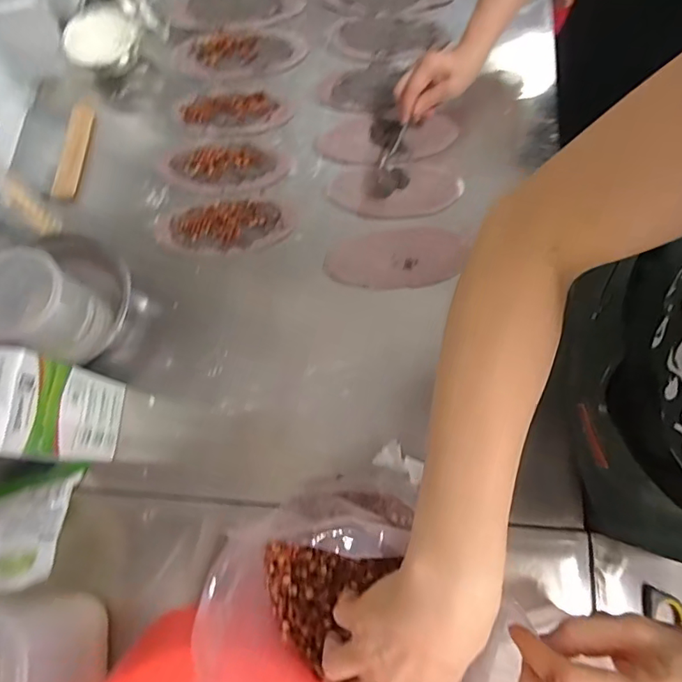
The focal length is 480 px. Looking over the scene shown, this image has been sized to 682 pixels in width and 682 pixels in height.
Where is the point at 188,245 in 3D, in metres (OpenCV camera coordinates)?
(-0.209, -0.131, 0.661)

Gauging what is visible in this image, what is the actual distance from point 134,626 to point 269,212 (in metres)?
0.522

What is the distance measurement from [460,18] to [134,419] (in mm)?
794

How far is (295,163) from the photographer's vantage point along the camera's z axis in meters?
0.699

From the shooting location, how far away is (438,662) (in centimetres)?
27.9

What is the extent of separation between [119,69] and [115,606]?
29.02 inches

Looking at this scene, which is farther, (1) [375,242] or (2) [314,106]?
(2) [314,106]

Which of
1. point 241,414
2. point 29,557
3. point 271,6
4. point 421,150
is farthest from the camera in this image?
point 271,6

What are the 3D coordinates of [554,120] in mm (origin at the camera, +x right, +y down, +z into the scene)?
(311, -322, 696)

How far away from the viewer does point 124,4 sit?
772 mm

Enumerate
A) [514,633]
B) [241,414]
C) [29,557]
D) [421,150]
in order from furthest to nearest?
[421,150] > [241,414] > [29,557] > [514,633]

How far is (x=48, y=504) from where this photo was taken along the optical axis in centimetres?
52.7

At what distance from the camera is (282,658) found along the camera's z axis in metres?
0.385

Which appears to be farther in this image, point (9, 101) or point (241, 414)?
point (9, 101)

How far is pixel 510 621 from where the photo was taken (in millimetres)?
300

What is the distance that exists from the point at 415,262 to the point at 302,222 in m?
0.166

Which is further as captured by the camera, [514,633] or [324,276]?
[324,276]

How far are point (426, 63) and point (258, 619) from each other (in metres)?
0.643

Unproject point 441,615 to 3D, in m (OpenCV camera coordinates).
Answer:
(0.056, 0.153, 0.271)

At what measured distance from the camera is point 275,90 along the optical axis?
2.386ft

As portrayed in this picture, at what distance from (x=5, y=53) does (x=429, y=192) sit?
0.629 m

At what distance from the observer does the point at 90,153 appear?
721mm

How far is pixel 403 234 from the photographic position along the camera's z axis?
648mm
